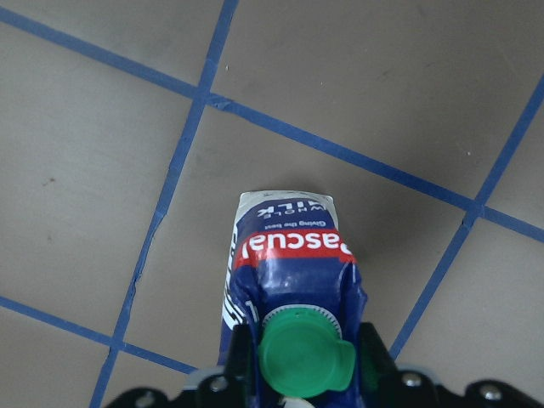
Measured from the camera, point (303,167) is 31.6 cm away.
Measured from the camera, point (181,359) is 36.8 cm away.
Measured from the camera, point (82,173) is 32.4 cm away.
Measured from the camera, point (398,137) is 30.8 cm away.
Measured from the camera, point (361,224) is 32.7 cm away.
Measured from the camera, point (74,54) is 29.9 cm away.
